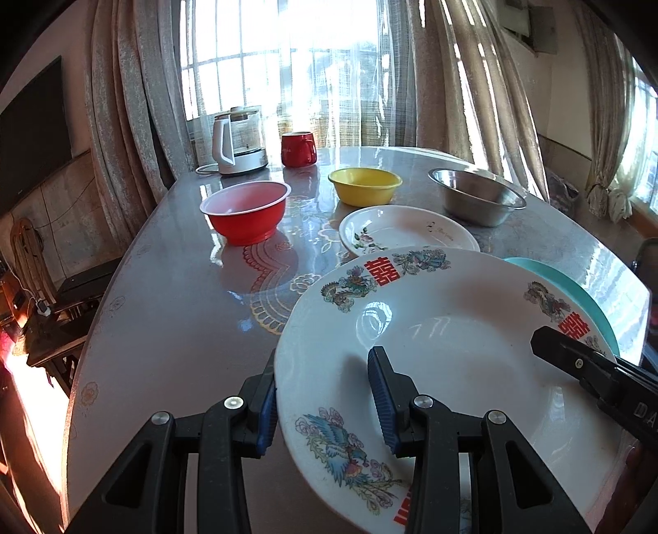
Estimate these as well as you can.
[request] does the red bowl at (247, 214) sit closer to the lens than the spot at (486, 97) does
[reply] yep
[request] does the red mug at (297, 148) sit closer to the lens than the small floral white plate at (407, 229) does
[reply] nope
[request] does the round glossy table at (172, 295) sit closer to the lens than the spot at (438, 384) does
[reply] nope
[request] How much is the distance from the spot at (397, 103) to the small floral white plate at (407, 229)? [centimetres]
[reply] 103.4
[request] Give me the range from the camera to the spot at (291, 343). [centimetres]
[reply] 10.9
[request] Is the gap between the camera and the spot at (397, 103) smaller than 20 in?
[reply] nope
